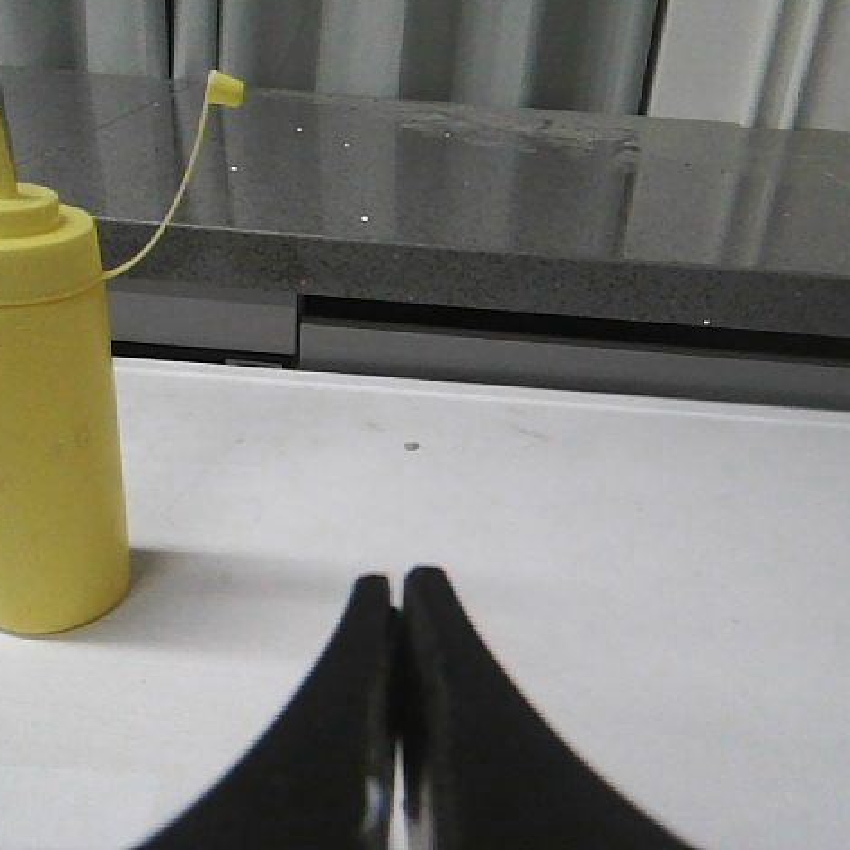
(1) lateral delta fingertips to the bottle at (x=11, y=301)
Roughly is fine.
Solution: Left by 13 cm.
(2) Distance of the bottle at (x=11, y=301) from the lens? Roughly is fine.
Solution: 29 cm.
